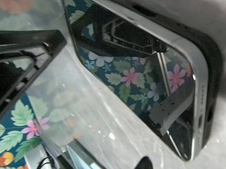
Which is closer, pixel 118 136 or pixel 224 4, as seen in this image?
pixel 224 4

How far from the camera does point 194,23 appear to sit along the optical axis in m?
0.089

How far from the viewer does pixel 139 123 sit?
7.34 inches

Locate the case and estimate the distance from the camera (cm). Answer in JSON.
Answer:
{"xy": [213, 52], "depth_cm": 8.1}

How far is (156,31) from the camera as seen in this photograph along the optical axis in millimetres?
91

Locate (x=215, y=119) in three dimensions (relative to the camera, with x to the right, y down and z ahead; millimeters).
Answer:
(55, 20, 104)

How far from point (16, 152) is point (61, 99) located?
19.14 inches

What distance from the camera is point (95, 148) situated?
0.335 m

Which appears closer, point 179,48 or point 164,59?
point 179,48

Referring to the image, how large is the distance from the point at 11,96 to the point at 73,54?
74 mm

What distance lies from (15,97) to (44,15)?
4.94 inches

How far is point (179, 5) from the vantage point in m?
0.093

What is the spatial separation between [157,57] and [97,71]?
8.0 centimetres

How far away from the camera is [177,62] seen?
99 millimetres

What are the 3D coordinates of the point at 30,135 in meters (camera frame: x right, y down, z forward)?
(-0.232, 0.140, 0.815)

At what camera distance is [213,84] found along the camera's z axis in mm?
87

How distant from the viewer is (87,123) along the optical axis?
0.316m

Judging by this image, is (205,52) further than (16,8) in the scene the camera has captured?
No
